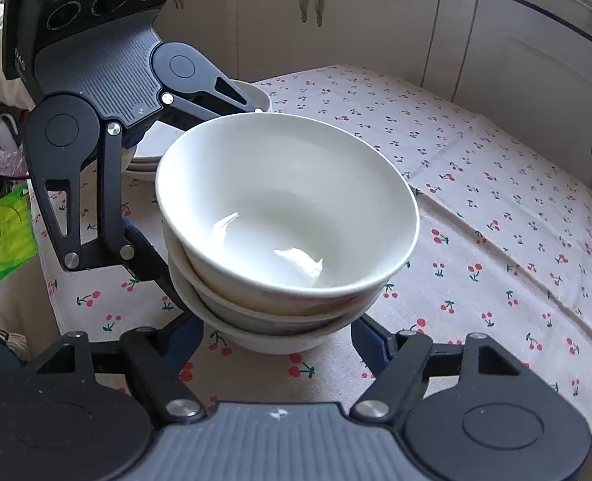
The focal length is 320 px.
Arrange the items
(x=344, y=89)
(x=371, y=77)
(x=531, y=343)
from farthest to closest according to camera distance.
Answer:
(x=371, y=77) > (x=344, y=89) > (x=531, y=343)

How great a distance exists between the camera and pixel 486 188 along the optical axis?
11.77 inches

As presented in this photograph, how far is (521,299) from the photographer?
7.97 inches

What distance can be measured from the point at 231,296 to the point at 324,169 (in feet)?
0.28

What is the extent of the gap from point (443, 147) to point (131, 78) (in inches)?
13.13

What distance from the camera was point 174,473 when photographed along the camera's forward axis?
0.04 m

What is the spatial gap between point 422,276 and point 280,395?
12.8 centimetres

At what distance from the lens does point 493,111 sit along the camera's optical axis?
0.57 metres

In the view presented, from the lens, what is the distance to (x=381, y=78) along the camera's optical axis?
1.623ft

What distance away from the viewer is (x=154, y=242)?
22.4 cm

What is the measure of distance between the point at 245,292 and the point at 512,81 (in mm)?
712

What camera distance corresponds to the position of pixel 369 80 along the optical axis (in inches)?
18.99

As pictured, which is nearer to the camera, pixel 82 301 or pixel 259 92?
pixel 82 301

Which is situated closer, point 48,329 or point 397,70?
point 48,329

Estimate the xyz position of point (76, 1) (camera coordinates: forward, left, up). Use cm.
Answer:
(8.1, 8.9, 10.0)

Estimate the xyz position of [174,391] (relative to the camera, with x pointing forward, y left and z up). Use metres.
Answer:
(0.060, 0.026, -0.033)

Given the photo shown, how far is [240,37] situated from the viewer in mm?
1017

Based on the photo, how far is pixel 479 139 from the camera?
1.245ft

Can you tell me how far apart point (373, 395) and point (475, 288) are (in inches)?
7.39

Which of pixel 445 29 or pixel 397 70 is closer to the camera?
pixel 445 29

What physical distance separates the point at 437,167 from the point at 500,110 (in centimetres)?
42.9

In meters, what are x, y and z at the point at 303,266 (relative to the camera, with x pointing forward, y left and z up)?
(0.141, -0.003, -0.011)

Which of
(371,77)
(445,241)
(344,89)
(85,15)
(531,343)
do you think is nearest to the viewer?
(85,15)
